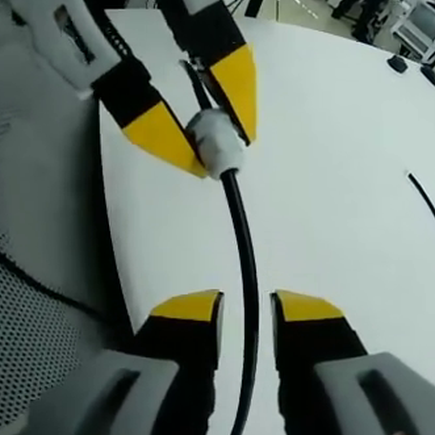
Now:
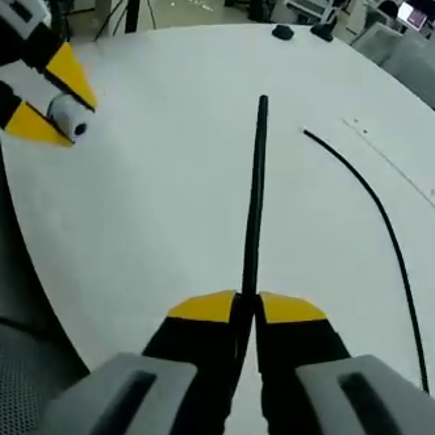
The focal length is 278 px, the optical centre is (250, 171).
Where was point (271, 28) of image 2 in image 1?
[387, 55]
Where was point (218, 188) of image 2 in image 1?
[326, 212]
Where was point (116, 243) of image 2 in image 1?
[210, 241]
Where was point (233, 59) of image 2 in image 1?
[352, 78]
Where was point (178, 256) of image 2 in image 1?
[272, 274]
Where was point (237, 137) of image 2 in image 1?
[350, 162]
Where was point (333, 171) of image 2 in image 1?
[425, 224]
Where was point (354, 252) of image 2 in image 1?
[424, 312]
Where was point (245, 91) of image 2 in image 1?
[361, 115]
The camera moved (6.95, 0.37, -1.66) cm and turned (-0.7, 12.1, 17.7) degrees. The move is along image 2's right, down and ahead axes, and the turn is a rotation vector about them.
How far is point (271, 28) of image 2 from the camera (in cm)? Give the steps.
In image 1: (387, 55)
Lens distortion: too large to triangulate
Depth by eye ~ 85.7 cm
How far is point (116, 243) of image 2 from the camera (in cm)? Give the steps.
In image 1: (210, 241)
Lens distortion: too large to triangulate
Depth by eye ~ 24.9 cm
